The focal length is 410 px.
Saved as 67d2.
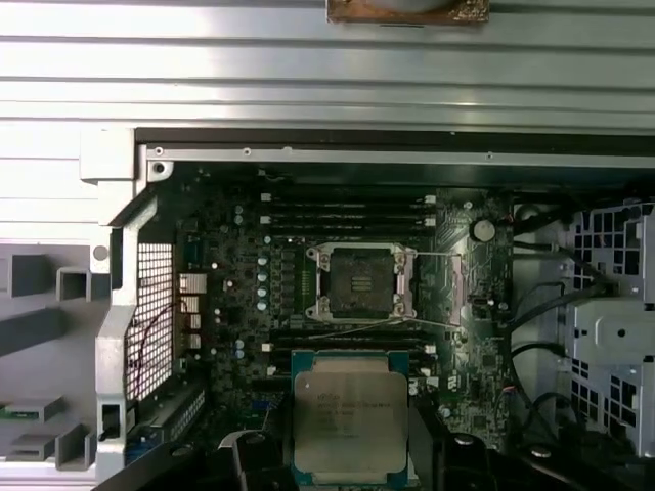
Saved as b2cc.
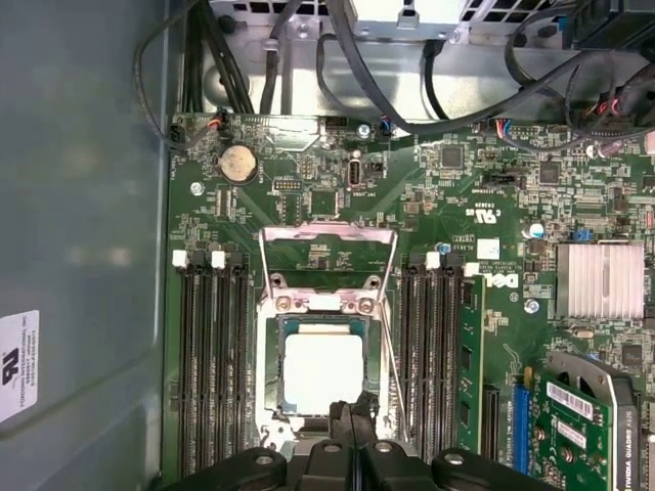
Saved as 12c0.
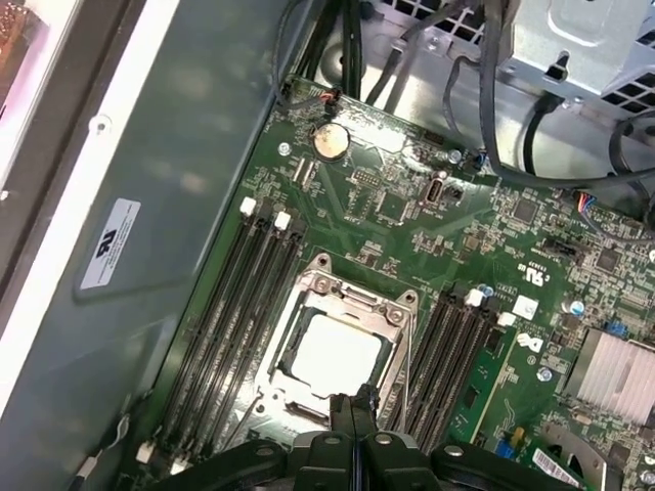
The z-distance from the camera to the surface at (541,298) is 24.3 cm.
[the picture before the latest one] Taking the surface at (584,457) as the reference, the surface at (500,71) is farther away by 7.4 cm.
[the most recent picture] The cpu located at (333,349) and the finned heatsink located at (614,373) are 16.4 cm apart.
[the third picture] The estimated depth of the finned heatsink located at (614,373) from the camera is 23.2 cm.
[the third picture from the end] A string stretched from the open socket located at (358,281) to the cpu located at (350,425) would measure 23.1 cm.
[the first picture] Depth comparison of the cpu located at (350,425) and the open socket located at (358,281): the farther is the open socket.
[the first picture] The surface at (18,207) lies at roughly 39.8 cm from the camera.
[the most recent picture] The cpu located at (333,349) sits 23.3 cm from the camera.
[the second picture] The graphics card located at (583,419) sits 18.0 cm from the camera.
